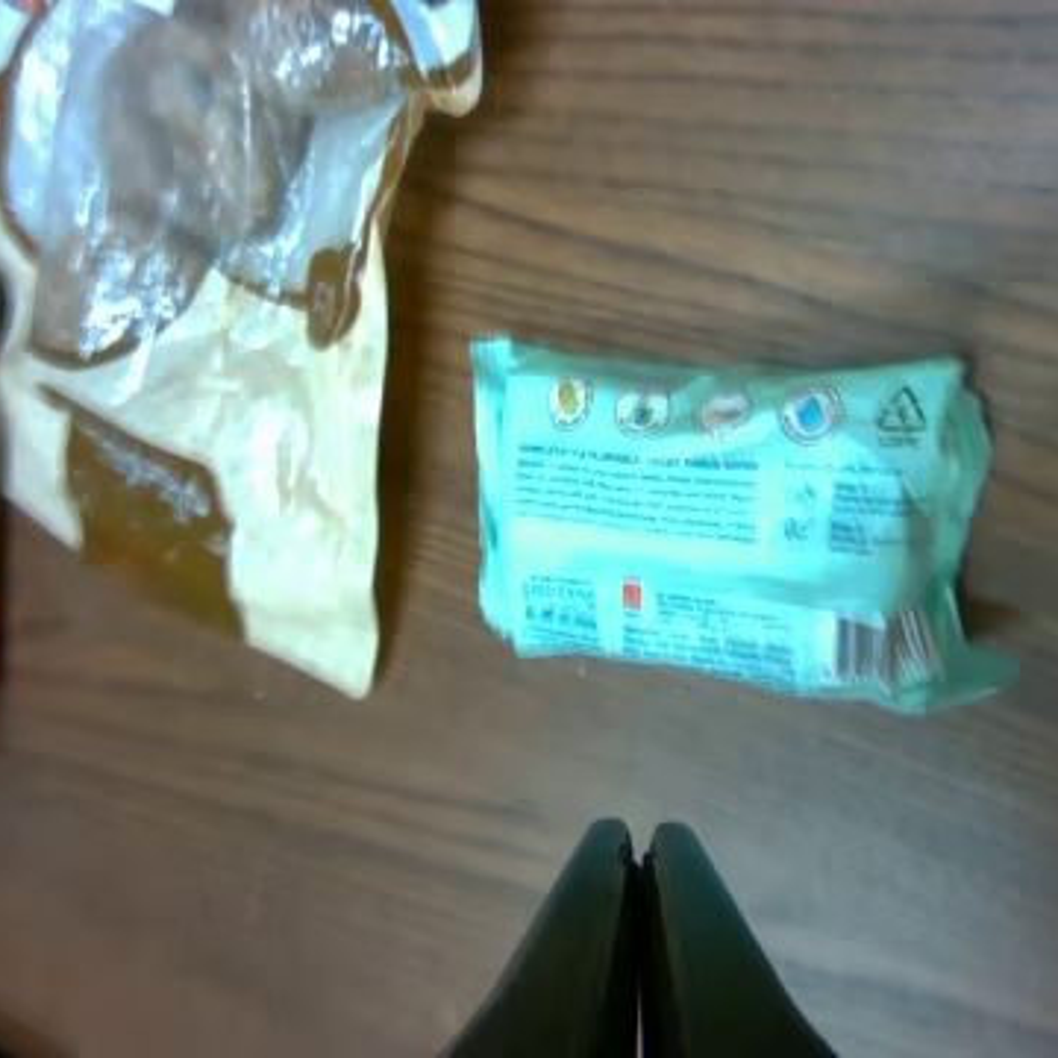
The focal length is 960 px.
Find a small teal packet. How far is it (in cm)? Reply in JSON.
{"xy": [733, 524], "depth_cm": 20.0}
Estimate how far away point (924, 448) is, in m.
0.190
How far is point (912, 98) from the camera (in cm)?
19.6
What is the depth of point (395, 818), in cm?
28.5
